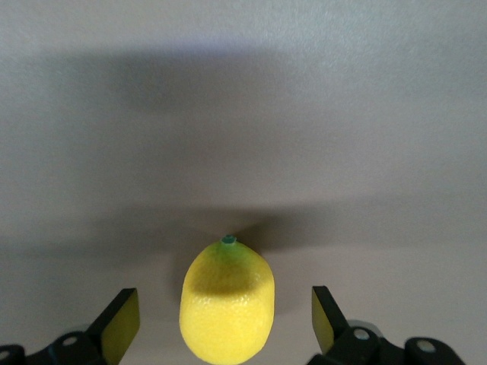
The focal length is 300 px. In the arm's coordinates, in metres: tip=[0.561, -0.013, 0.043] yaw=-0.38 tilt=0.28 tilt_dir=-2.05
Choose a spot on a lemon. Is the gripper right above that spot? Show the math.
Lemon: at (227, 309)
Going straight down, the gripper lands at: (226, 290)
Error right in the picture ≈ 0.001 m
Error up in the picture ≈ -0.007 m
Picture right, in the arm's axes = (cos(yaw), sin(yaw)) = (cos(-0.38), sin(-0.38)) = (0.929, -0.371)
Picture up, in the arm's axes = (-sin(yaw), cos(yaw)) = (0.371, 0.929)
Move = error right * picture right + error up * picture up = 0.001 * (0.929, -0.371) + (-0.007) * (0.371, 0.929) = (-0.002, -0.007) m
Target = tip + move = (0.561, -0.013) + (-0.002, -0.007) = (0.559, -0.020) m
Distance to move = sqrt((-0.002)^2 + (-0.007)^2) = 0.007 m
Lined up (within 0.02 m)? 0.007 < 0.02, so yes
